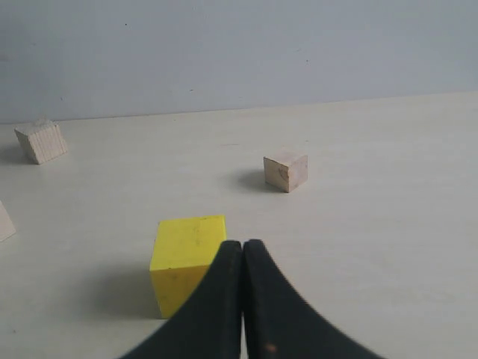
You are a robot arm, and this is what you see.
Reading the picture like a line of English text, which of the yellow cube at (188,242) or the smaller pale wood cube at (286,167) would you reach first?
the yellow cube
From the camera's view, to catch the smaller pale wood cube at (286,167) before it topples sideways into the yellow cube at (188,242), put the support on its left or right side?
left
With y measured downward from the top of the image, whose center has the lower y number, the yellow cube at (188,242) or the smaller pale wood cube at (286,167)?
the smaller pale wood cube
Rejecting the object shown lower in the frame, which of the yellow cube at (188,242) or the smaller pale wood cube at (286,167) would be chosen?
the smaller pale wood cube
